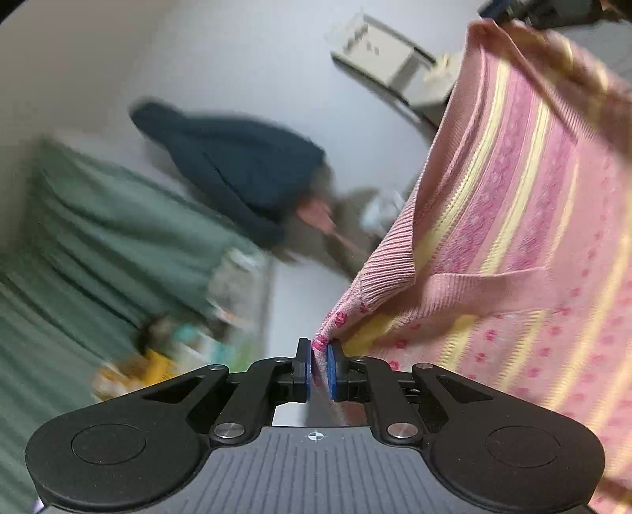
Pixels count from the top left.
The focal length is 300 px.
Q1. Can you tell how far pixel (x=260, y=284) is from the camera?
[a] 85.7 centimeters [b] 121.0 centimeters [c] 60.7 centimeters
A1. [b]

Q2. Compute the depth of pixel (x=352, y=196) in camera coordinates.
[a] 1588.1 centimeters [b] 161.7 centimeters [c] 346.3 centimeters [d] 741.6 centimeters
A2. [b]

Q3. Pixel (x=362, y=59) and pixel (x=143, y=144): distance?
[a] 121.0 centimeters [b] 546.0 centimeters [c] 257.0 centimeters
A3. [a]

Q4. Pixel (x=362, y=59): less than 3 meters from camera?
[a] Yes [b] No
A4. [a]

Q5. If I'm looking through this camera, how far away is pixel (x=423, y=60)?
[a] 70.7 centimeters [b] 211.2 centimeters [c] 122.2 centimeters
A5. [c]

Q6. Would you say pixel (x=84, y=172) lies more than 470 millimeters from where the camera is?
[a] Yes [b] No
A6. [a]

